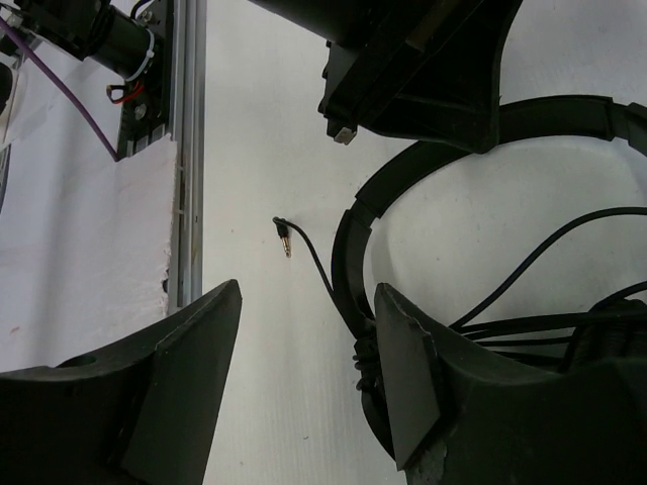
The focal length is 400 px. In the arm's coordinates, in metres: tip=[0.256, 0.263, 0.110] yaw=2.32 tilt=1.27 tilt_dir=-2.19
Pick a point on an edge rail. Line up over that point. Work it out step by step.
Edge rail: pixel (189, 152)
Going straight down, the gripper lands at: (401, 323)
Offset right in the image ~ -0.215 m
Offset up in the image ~ 0.185 m
Image right, in the arm's axes = (cos(yaw), sin(yaw)) = (cos(2.32), sin(2.32)) = (-0.681, 0.732)
Image up, in the arm's axes = (-sin(yaw), cos(yaw)) = (-0.732, -0.681)
Move = offset right * image right + offset up * image up = -0.215 * (-0.681, 0.732) + 0.185 * (-0.732, -0.681) = (0.011, -0.283) m
Goal = tip + move = (0.256, 0.263) + (0.011, -0.283) = (0.267, -0.020) m
Distance to move = sqrt(0.011**2 + (-0.283)**2) = 0.283 m
Already lined up (within 0.02 m)? 0.283 >= 0.02, so no
